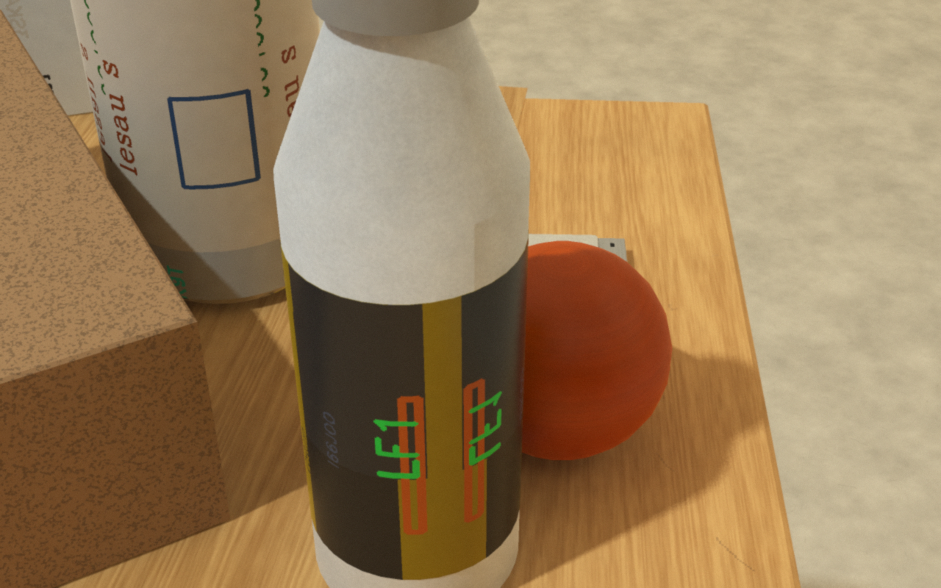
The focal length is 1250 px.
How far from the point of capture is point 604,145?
1.530 ft

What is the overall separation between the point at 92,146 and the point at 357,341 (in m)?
0.26

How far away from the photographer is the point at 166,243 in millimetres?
369

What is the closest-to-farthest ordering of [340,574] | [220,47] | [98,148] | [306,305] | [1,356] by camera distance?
[306,305], [1,356], [340,574], [220,47], [98,148]

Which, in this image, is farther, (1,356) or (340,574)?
(340,574)

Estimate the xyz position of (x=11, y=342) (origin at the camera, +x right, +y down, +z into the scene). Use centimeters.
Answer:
(-9.9, 1.1, 26.9)

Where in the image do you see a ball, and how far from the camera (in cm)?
[589,351], 29.7 cm

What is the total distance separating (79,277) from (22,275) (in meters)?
0.01

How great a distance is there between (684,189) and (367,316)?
230 mm

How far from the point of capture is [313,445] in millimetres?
270

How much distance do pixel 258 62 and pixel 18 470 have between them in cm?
12.8

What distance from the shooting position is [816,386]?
1.41 meters

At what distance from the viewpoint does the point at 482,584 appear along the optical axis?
0.29 m

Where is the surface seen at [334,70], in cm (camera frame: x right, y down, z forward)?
(-2.4, -3.9, 22.1)

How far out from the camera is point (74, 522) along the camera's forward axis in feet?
0.95

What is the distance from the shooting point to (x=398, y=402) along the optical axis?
248 millimetres

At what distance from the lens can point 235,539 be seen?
1.016 feet

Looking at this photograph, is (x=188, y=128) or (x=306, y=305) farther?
(x=188, y=128)
